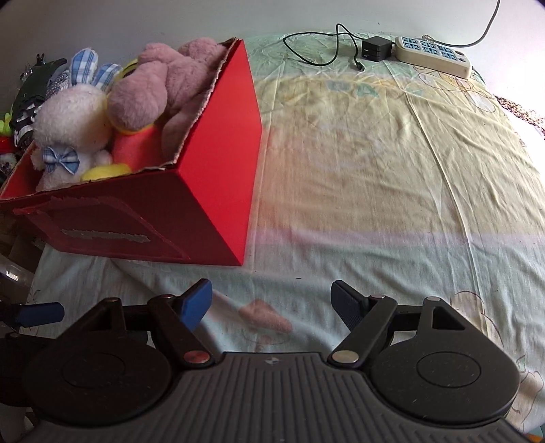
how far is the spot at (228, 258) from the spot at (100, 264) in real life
roughly 173mm
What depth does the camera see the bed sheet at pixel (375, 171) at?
roughly 257mm
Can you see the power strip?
yes
